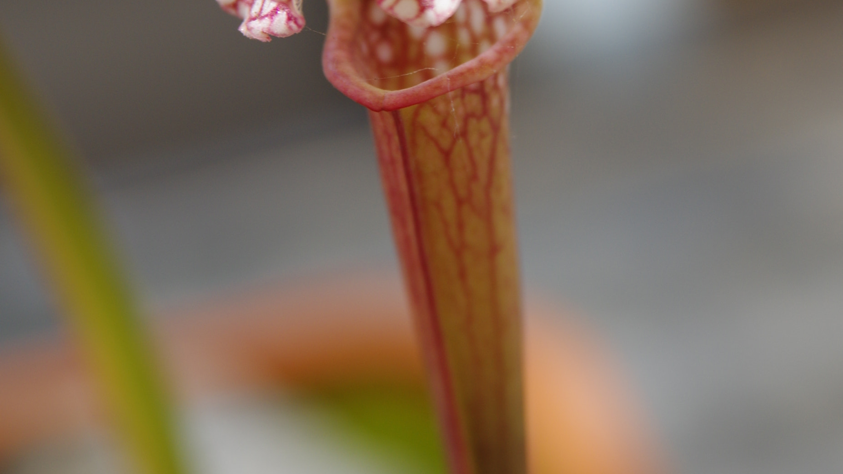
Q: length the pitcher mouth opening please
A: 2.1 centimeters
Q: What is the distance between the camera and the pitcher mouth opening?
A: 19.0 centimeters
